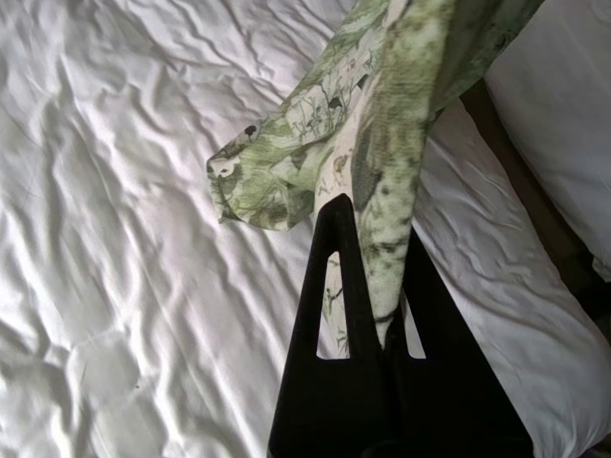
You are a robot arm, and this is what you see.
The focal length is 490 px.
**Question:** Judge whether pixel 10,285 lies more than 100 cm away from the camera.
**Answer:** nope

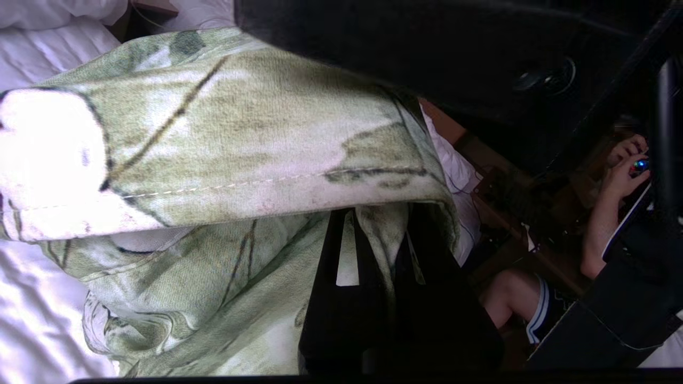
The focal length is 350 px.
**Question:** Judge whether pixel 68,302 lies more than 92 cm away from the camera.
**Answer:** nope

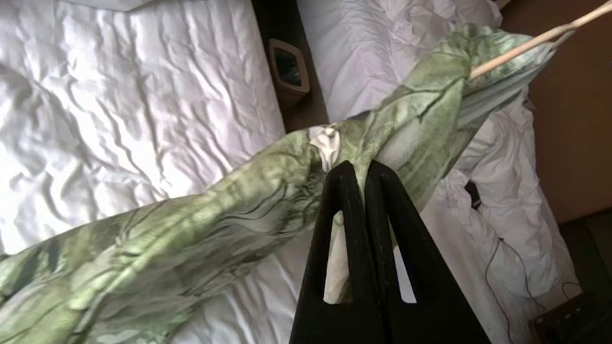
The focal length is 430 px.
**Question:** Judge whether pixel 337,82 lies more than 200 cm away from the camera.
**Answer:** nope

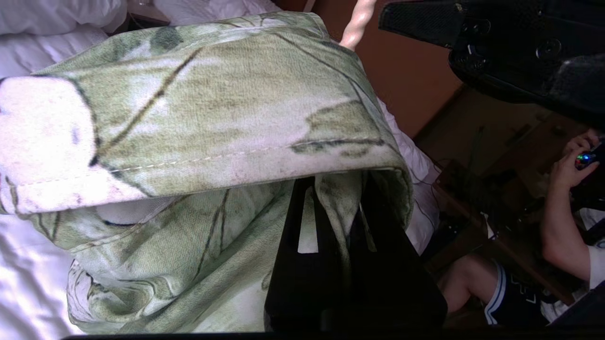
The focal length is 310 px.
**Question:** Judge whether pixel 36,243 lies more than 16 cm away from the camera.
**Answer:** yep

